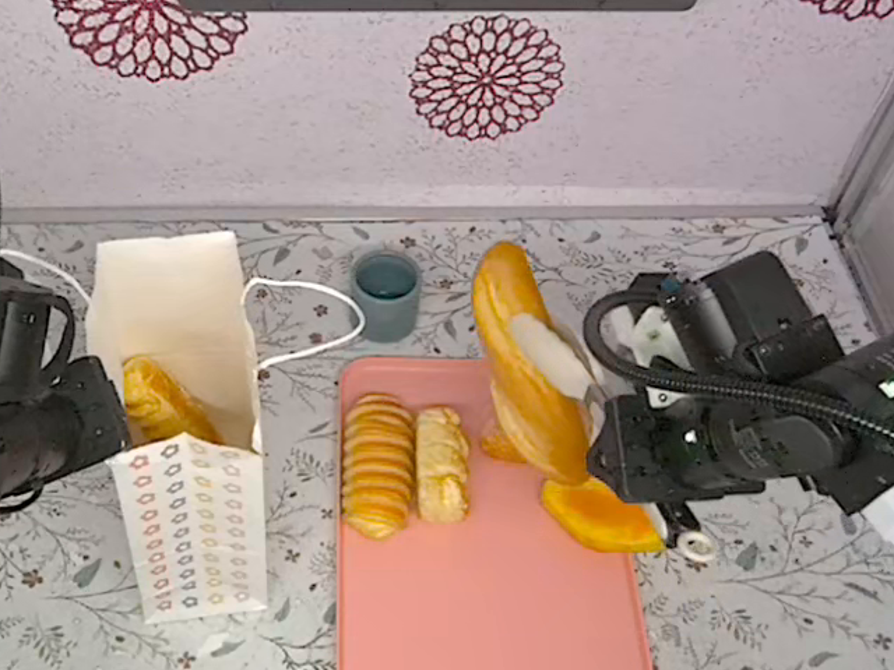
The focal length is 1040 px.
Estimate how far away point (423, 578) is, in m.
0.942
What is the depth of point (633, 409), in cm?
64.8
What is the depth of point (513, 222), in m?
1.248
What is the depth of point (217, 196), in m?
1.267
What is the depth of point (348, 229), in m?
1.244
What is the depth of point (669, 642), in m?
0.906
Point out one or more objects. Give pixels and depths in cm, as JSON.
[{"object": "pink tray mat", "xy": [491, 616], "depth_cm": 89.7}]
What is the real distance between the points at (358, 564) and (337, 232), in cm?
43.6
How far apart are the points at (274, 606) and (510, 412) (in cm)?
28.5
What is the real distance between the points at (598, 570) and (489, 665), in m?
0.140
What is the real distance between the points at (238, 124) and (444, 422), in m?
0.431
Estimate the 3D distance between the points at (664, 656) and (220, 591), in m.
0.389
